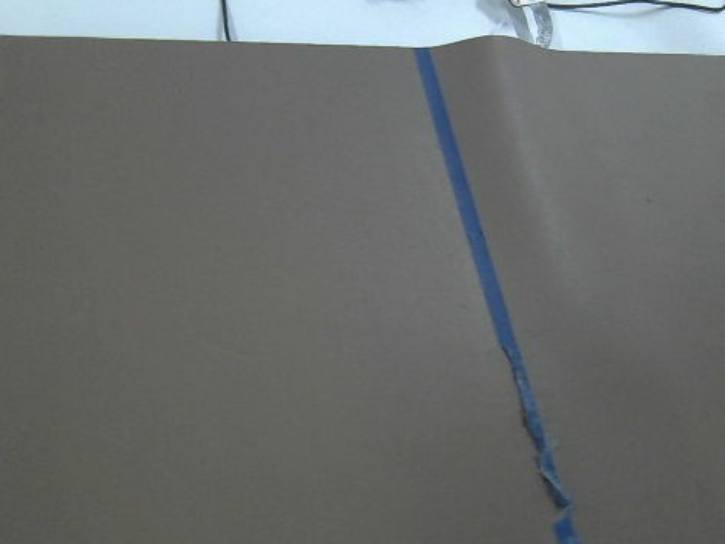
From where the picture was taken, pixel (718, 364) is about 38.8 centimetres away.
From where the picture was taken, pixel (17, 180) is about 35.0 centimetres away.
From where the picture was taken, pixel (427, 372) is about 34.9 centimetres away.
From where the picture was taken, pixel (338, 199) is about 38.4 centimetres away.
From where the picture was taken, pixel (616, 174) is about 43.5 centimetres away.
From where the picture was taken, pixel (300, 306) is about 35.1 centimetres away.
